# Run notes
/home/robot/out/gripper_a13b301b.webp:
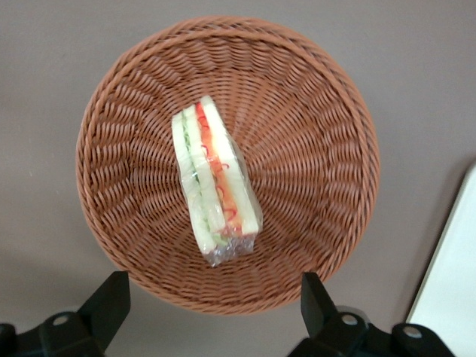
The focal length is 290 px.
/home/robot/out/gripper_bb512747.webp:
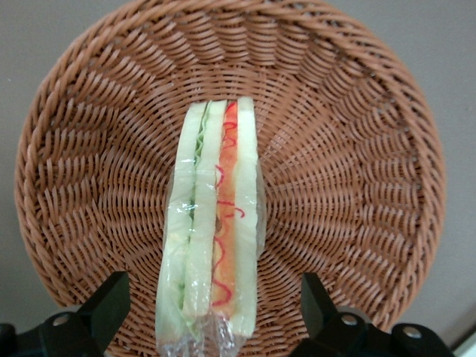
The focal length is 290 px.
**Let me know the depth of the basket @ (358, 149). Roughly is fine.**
~23 centimeters.

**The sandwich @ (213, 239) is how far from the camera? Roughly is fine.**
~15 centimeters.

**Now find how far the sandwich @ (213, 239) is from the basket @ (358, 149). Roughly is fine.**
~14 centimeters.

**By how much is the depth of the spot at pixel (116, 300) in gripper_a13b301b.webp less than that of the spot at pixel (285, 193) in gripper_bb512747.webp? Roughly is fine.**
10 centimeters.

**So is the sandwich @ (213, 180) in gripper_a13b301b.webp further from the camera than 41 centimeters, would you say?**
No.

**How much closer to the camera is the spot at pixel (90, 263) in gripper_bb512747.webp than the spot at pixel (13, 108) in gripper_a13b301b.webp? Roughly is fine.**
9 centimeters.

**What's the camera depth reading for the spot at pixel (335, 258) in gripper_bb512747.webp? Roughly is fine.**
~25 centimeters.

